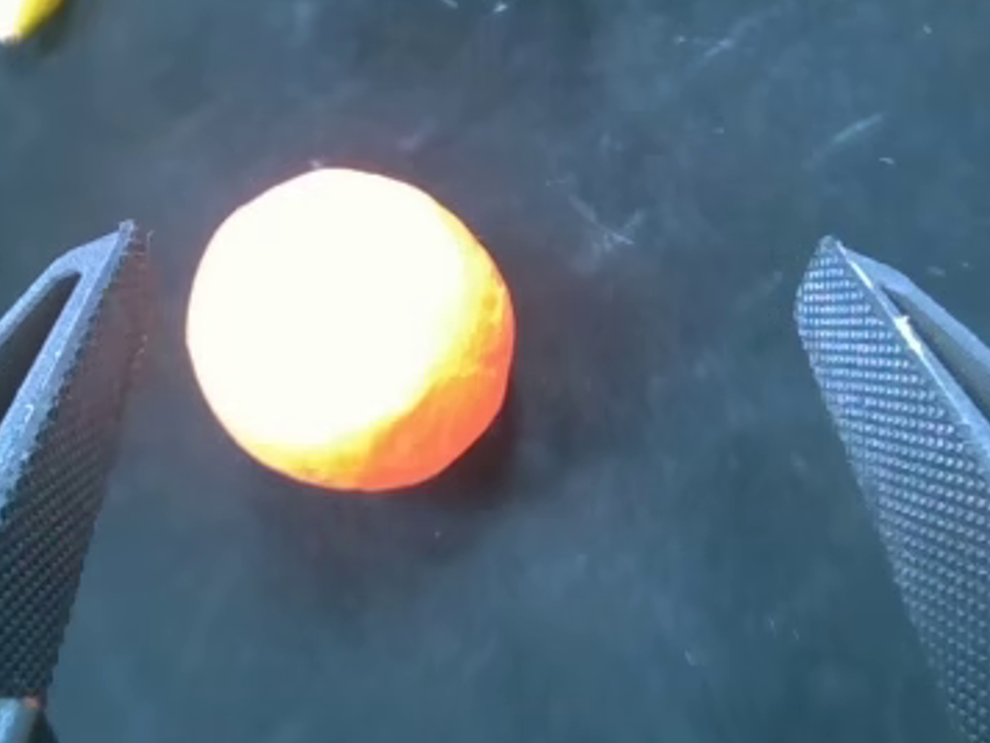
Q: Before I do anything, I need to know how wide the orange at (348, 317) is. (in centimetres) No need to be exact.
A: approximately 7 centimetres
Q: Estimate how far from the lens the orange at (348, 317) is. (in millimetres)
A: approximately 180 millimetres
